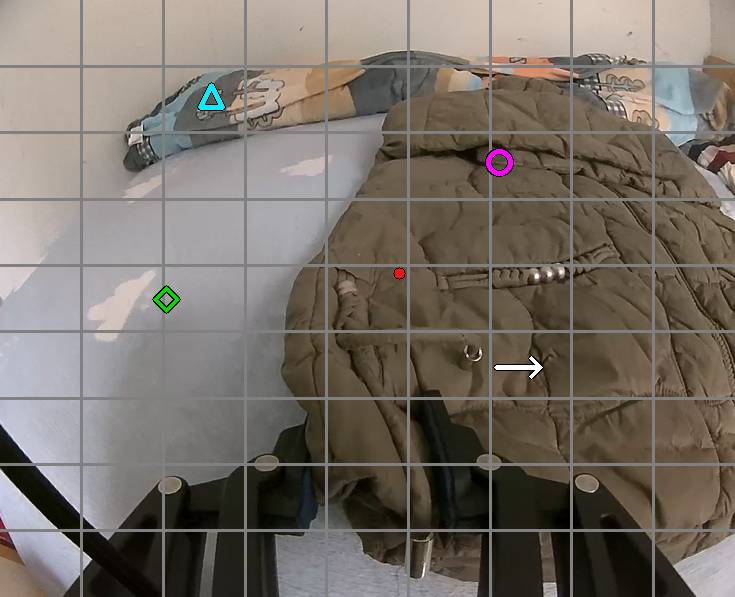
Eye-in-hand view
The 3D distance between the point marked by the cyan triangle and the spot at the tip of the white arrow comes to 88.7cm.
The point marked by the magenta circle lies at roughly 29.8cm from the camera.
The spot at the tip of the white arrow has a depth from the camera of 12.9cm.
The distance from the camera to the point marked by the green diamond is 26.1cm.
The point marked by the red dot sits 18.6cm from the camera.
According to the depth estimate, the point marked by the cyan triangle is 65.0cm from the camera.
